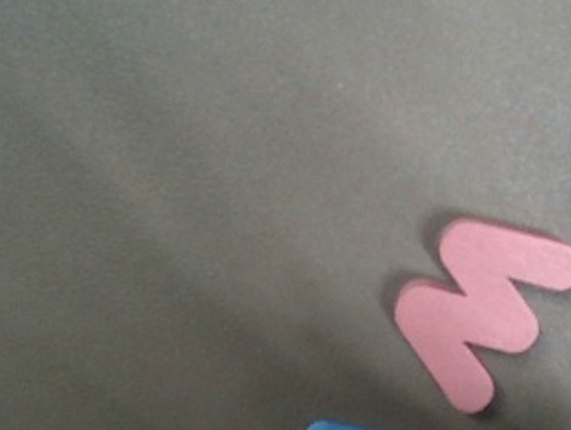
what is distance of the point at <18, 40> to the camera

14.7 centimetres, roughly.

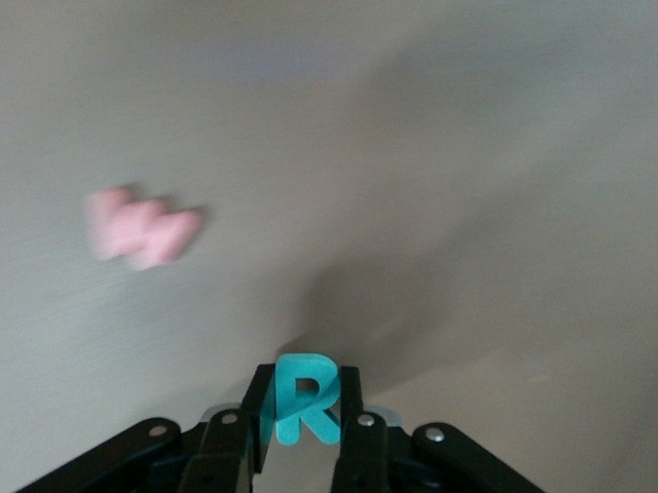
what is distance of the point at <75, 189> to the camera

15.5 centimetres, roughly.

